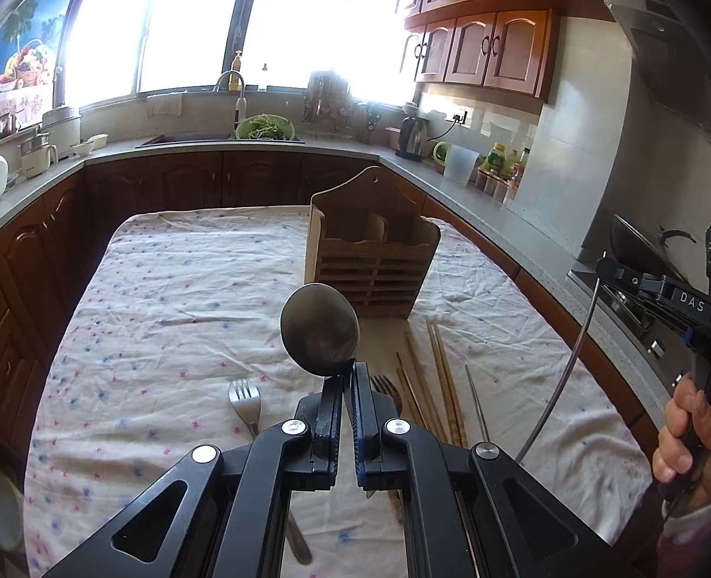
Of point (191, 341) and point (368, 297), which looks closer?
point (191, 341)

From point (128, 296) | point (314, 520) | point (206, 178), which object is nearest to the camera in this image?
point (314, 520)

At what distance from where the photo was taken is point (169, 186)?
103.6 cm

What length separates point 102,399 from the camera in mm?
191

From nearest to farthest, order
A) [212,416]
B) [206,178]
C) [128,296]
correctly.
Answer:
[212,416], [128,296], [206,178]

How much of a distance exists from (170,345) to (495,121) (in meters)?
1.623

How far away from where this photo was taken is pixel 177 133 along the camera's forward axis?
128.7 centimetres

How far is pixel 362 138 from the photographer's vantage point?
156.7 centimetres

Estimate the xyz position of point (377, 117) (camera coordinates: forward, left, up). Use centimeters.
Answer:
(148.6, -13.6, 99.9)

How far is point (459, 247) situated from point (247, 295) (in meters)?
0.486

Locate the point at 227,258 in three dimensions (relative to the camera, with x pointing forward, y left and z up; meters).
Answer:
(0.433, 0.205, 0.051)

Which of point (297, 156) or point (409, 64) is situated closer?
point (297, 156)

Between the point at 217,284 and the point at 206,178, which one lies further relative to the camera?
the point at 206,178

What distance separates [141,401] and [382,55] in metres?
2.222

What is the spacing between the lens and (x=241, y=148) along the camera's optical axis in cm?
106.0

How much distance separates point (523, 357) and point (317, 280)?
324mm

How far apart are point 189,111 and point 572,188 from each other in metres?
1.877

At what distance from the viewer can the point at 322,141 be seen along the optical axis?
1.338 m

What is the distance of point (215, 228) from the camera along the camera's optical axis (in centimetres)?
50.1

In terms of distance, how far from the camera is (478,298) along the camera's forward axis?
48.7 cm

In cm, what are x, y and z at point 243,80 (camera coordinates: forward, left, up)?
(119.1, 58.9, 114.2)

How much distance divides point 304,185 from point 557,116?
43.53 inches

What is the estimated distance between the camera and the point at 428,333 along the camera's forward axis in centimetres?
38.8
